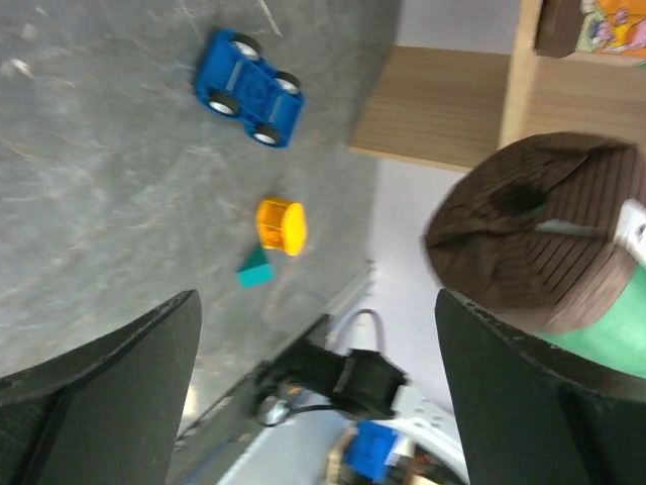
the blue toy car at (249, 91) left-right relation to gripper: left
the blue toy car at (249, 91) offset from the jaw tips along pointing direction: 0.232 m
